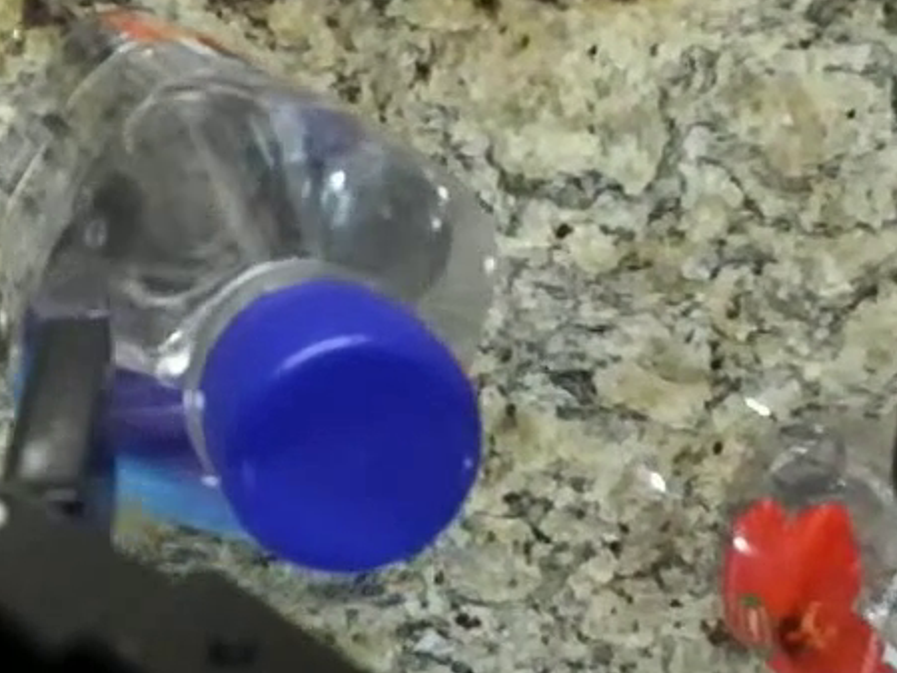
(1) In a horizontally flipped copy of this image, which side of the bottle at 792,576 would the blue cap at 340,402 be on, left or right?
Solution: right
(2) Suppose the blue cap at 340,402 is dragged straight away from the bottle at 792,576. Which way does it move in the camera's view, right or left?
Solution: left
(3) If they were exactly equal in size, which would fill less of the frame: the bottle at 792,576 or the blue cap at 340,402?
Solution: the bottle
(4) Would a stick that only spans the distance from the camera to the blue cap at 340,402 be long enough to touch the bottle at 792,576 from the camera?
Solution: no
